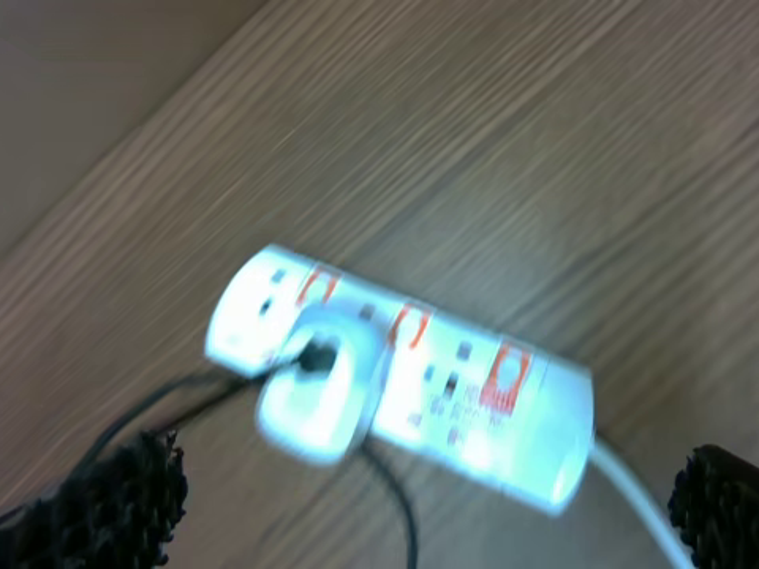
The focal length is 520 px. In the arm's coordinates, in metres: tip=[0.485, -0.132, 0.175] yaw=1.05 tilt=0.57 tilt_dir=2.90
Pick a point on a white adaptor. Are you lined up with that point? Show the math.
White adaptor: pixel (440, 386)
Where the gripper would land: (498, 393)
Error right in the image ≈ -0.028 m
Error up in the image ≈ 0.002 m
Image right, in the arm's axes = (cos(yaw), sin(yaw)) = (cos(1.05), sin(1.05)) = (0.498, 0.867)
Image up, in the arm's axes = (-sin(yaw), cos(yaw)) = (-0.867, 0.498)
Move = error right · image right + error up · image up = -0.028 · (0.498, 0.867) + 0.002 · (-0.867, 0.498) = (-0.016, -0.023) m
Goal = tip + move = (0.485, -0.132) + (-0.016, -0.023) = (0.469, -0.155) m
Distance to move = √((-0.016)² + (-0.023)²) = 0.028 m
Lined up (within 0.02 m)? 0.028 ≥ 0.02, so no
